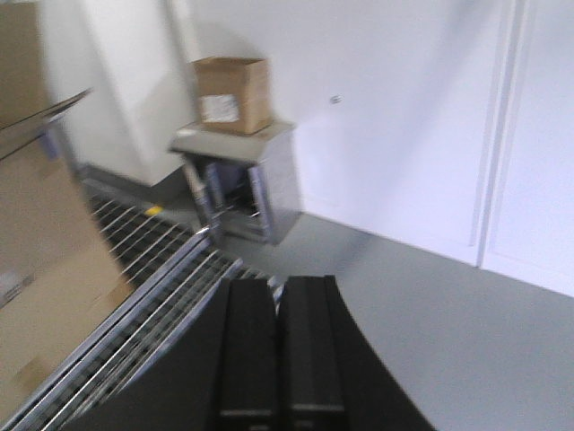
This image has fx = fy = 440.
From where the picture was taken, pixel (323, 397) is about 75 mm away.
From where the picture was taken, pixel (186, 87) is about 1677 mm away.
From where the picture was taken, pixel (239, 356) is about 86 mm away.
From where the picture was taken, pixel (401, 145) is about 1268 mm away.
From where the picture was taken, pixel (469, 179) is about 1187 mm away.
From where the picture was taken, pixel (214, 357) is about 84 mm away.
